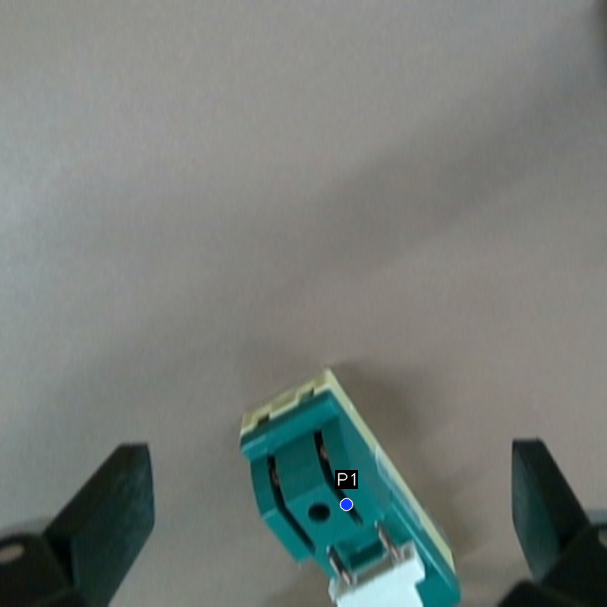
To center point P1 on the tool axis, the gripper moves 0.1 cm to the right and 5.4 cm down.
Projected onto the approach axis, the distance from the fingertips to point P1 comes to 6.5 cm.
